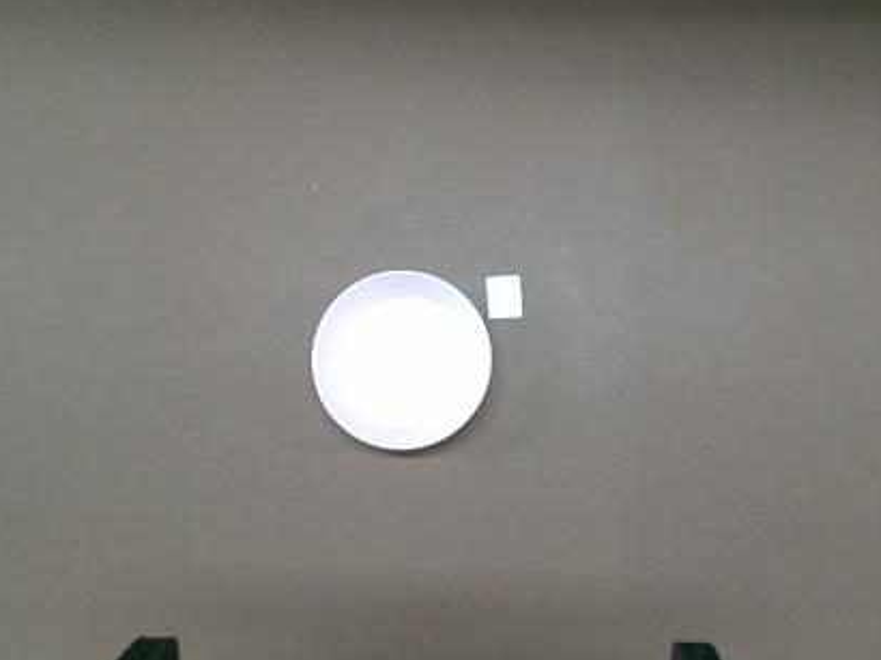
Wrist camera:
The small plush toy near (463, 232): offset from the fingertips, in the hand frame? small plush toy not visible
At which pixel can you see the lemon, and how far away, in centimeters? not in the image
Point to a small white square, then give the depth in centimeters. (506, 297), 59.2 centimetres
